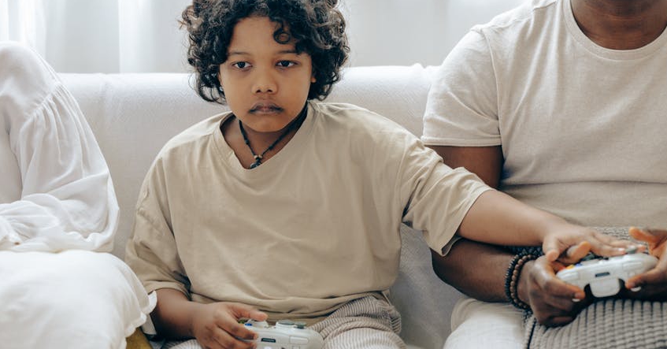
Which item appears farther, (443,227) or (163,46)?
(163,46)

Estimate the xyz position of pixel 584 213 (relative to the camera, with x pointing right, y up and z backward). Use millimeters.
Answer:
(451, -71, -1627)

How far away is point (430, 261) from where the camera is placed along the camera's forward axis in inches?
71.5

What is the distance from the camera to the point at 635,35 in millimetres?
1670

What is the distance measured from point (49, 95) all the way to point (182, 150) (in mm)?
260

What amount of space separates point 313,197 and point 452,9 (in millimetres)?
789

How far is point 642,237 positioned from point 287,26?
693mm

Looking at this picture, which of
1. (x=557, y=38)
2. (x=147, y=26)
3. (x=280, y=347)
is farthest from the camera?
(x=147, y=26)

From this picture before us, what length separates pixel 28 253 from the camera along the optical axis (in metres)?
1.41

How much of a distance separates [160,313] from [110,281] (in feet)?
0.73

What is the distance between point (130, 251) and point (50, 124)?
0.27 meters

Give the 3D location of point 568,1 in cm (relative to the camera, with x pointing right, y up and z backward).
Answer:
(45, 33, -172)

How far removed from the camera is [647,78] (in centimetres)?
163

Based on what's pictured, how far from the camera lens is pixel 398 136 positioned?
166 cm

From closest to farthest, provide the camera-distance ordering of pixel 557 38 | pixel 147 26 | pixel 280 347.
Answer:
pixel 280 347 < pixel 557 38 < pixel 147 26

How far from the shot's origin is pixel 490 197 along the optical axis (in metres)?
1.55

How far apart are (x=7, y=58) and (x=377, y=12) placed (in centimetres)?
89

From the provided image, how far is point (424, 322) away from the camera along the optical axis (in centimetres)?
180

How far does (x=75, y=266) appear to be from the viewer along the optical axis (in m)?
1.38

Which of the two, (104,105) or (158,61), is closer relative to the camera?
(104,105)

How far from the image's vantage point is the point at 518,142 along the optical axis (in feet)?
5.49

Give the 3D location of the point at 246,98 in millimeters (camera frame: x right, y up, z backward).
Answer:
(-149, 132, -1585)
